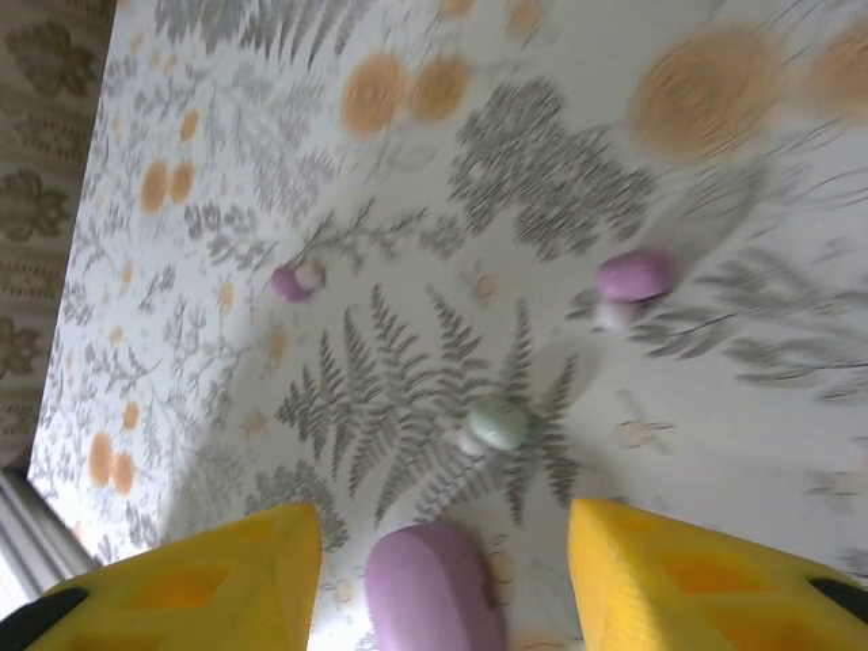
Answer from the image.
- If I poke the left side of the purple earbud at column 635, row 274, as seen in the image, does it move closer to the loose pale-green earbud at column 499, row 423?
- No.
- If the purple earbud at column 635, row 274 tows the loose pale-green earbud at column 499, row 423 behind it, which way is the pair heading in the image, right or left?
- Right.
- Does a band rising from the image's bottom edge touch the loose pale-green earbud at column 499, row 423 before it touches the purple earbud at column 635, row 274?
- Yes.
